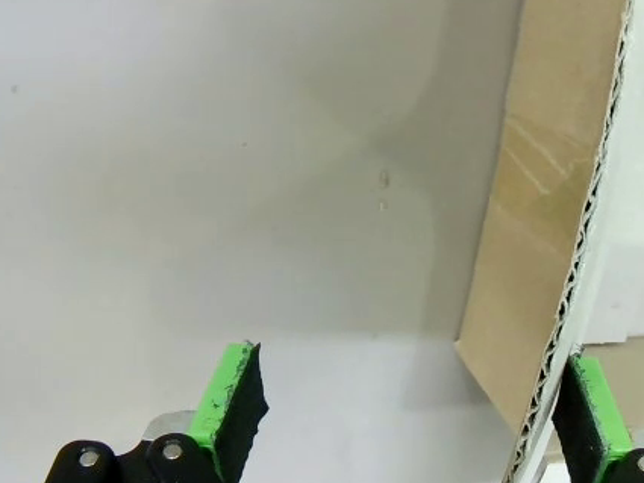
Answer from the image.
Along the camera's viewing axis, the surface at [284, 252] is eleven inches out.
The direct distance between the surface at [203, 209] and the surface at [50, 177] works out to three inches.
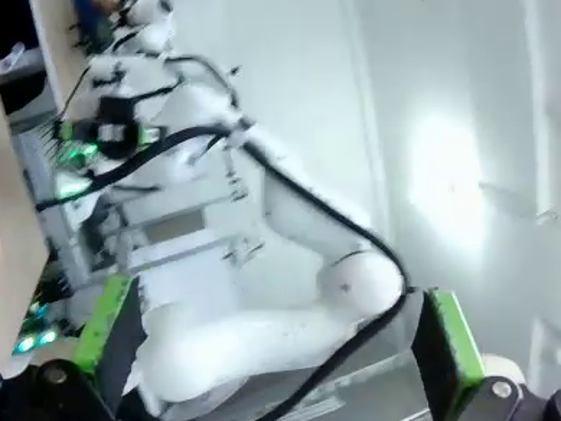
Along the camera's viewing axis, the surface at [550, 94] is seventy-six inches out.
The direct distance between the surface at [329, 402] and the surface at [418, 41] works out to ninety-three inches.
